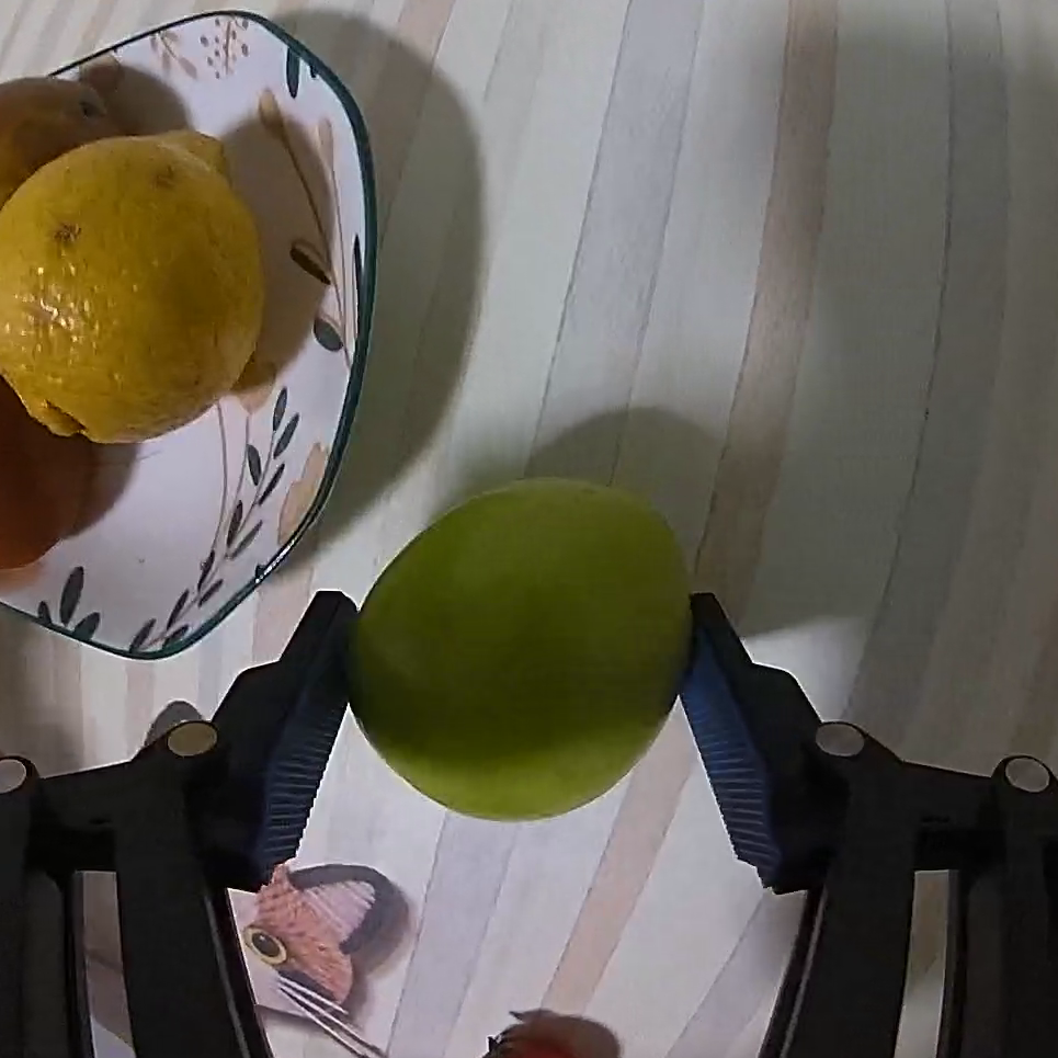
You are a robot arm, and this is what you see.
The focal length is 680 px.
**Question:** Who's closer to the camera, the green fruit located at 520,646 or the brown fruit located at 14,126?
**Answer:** green fruit

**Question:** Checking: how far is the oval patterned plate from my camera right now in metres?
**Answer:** 0.147

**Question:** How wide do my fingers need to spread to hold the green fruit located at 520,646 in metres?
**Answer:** 0.050

